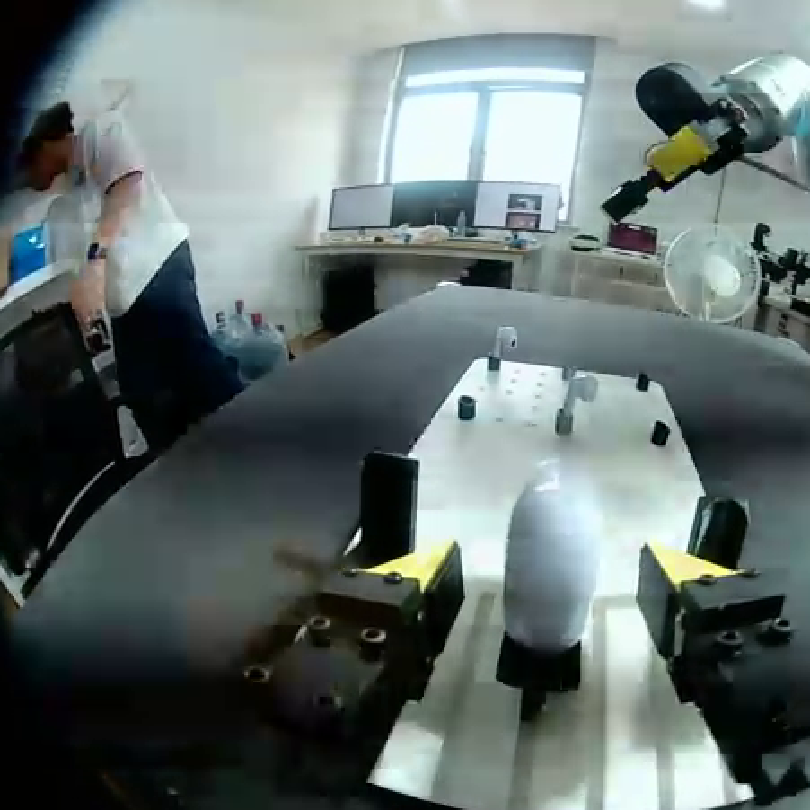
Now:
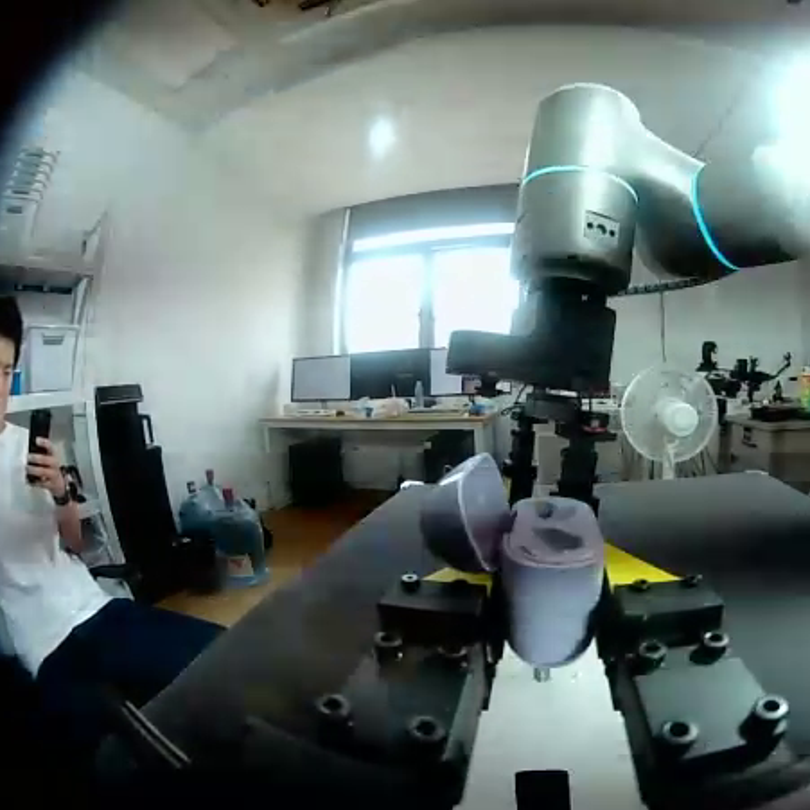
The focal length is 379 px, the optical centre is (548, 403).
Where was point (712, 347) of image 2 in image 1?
[765, 230]
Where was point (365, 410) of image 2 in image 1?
[404, 236]
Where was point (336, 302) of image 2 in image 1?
[383, 135]
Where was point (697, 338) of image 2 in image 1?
[752, 217]
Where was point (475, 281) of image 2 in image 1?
[532, 122]
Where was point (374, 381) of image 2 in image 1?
[416, 210]
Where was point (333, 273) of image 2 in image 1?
[382, 108]
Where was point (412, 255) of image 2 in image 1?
[467, 93]
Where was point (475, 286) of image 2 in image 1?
[531, 127]
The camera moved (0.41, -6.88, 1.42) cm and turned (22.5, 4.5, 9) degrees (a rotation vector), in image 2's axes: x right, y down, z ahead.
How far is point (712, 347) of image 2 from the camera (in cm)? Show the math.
Match in image 1: (765, 230)
Lens distortion: too large to triangulate
Depth ≈ 194.7 cm
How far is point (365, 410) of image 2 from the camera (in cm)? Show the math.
Match in image 1: (404, 236)
Lens distortion: too large to triangulate
Depth ≈ 219.6 cm
